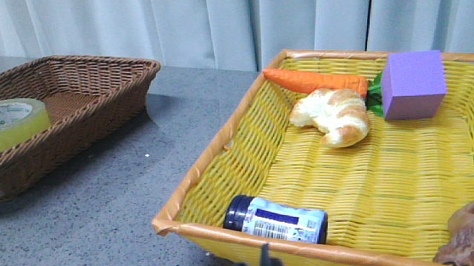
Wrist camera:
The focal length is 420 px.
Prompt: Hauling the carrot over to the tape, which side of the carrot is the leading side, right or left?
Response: Left.

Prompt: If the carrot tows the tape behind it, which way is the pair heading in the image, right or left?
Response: Right.

